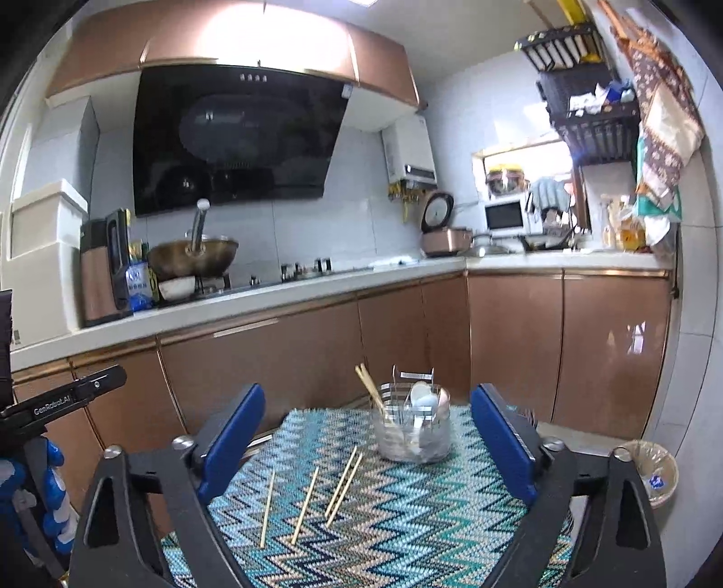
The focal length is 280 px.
Between the spot at pixel (209, 292) and the zigzag-patterned blue desk at pixel (407, 534), the more distant from the lens is the spot at pixel (209, 292).
In camera coordinates, the spot at pixel (558, 330) has a depth of 35.0 inches.
Measured from the camera, the spot at pixel (335, 279) is 30.4 inches away.
Along the camera's viewing axis, the spot at pixel (449, 315) is 44.5 inches out.
The spot at pixel (316, 179) is farther from the camera than the spot at pixel (332, 364) by 16.7 inches.
The camera is separated from the spot at pixel (302, 313) by 28.5 inches.
